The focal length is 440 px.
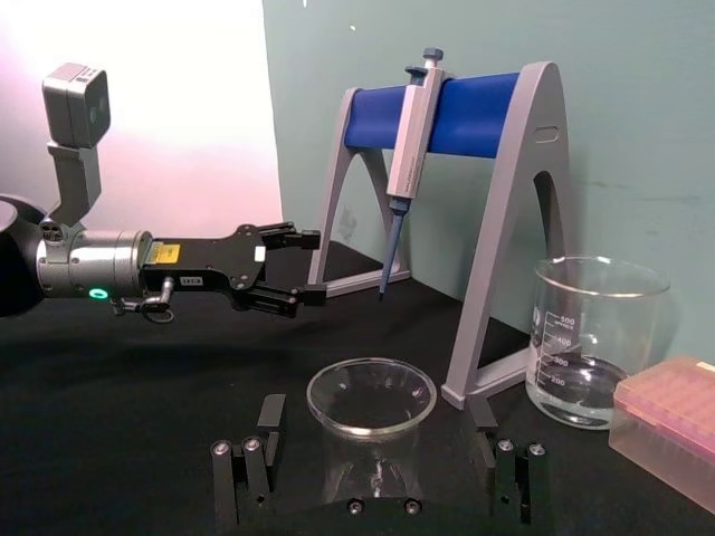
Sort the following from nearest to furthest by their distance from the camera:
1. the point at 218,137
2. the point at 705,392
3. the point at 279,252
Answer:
the point at 705,392
the point at 279,252
the point at 218,137

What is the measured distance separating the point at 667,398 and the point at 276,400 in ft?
0.904

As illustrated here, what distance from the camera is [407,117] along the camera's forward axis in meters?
0.403

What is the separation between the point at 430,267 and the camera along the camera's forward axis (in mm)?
631

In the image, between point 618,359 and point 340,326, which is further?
point 340,326

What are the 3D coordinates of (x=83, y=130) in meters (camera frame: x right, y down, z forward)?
(-0.170, -0.087, 0.272)

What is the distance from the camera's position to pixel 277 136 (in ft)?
3.439

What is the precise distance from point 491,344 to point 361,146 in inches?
11.42

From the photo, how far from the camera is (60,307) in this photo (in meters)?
0.607

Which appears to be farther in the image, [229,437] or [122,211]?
[122,211]

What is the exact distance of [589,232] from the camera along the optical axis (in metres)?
0.409

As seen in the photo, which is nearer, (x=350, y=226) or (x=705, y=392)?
(x=705, y=392)

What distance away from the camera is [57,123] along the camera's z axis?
10.51 inches

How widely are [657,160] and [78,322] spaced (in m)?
0.650

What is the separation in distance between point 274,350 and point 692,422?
35.8 centimetres

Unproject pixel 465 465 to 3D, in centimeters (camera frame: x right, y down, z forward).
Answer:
(7.9, 14.1, 31.3)

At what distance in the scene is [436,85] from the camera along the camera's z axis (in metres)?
0.397

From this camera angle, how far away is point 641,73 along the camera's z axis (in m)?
0.344

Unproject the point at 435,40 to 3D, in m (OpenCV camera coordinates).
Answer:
(0.099, -0.279, 0.535)

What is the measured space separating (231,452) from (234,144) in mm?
979

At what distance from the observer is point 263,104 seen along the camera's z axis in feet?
3.361

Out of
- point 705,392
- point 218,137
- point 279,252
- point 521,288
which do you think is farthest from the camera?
point 218,137

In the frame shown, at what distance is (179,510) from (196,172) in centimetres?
85.9
